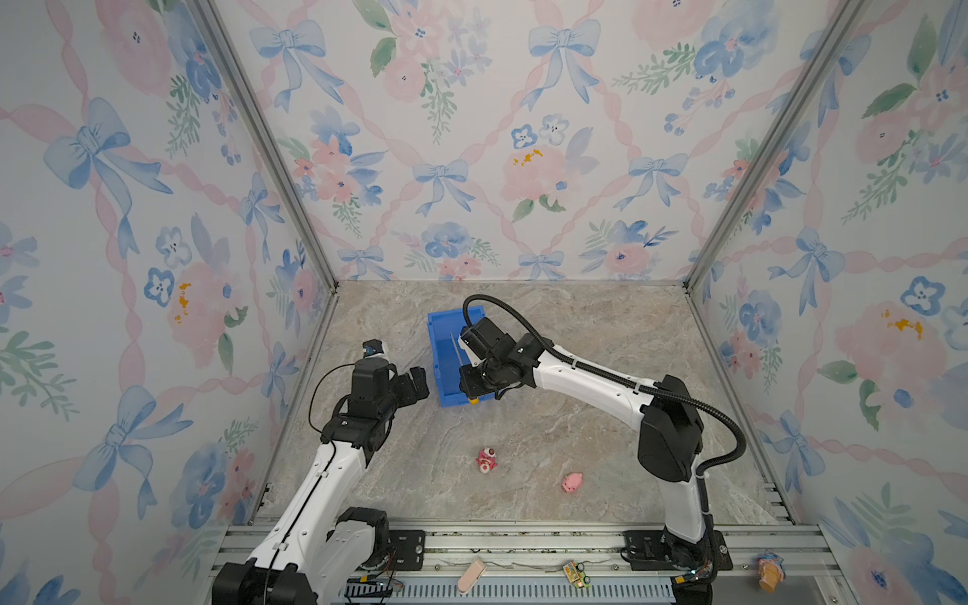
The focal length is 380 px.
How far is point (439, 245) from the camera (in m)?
1.153
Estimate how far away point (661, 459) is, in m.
0.508
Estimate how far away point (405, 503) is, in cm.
81.5
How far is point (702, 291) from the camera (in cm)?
121.3
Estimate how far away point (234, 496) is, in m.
0.811
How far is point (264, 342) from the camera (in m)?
0.900
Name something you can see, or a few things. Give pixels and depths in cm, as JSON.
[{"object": "green yellow small toy", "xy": [573, 569], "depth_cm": 71.2}, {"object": "pink oblong toy", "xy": [475, 571], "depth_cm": 71.1}, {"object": "pink pig toy", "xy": [571, 482], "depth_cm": 82.3}, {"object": "red white small toy", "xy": [486, 460], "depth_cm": 82.9}]
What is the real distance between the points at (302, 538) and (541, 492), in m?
0.526
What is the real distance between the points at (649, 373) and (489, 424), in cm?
45.6
